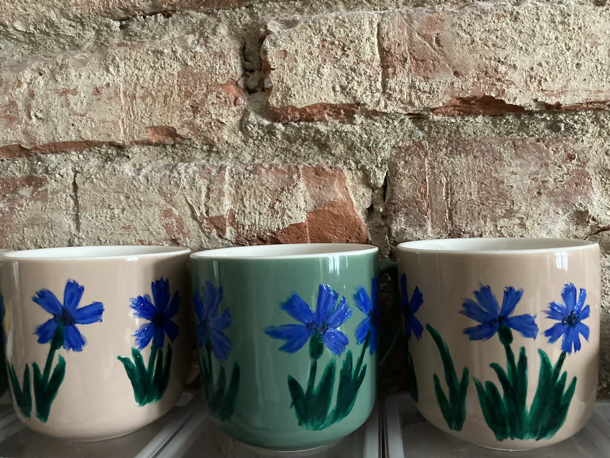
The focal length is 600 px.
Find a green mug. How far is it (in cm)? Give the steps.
Location: (289, 339)
Edges: (288, 449), (291, 245)
Apparent size = √((291 − 288)² + (449 − 245)²) = 204 px
True size ≈ 8.6 cm
Depth = focal length × true size / apparent size = 600 × 8.6 / 204 = 25.3 cm
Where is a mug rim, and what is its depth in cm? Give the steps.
Location: (499, 242)
Edges: (396, 246), (598, 244)
Apparent size = √((598 − 396)² + (246 − 244)²) = 202 px
True size ≈ 9.7 cm
Depth = focal length × true size / apparent size = 600 × 9.7 / 202 = 28.8 cm
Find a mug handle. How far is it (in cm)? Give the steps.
Location: (395, 312)
Edges: (381, 366), (392, 261)
Apparent size = √((392 − 381)² + (366 − 261)²) = 106 px
True size ≈ 5.2 cm
Depth = focal length × true size / apparent size = 600 × 5.2 / 106 = 29.4 cm
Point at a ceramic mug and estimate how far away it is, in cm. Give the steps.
Location: (502, 337)
Edges: (464, 240), (544, 445)
Apparent size = √((544 − 464)² + (445 − 240)²) = 220 px
True size ≈ 9.2 cm
Depth = focal length × true size / apparent size = 600 × 9.2 / 220 = 25.1 cm
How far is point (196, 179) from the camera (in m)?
0.319
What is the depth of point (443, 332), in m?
0.255
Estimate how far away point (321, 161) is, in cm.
31.6
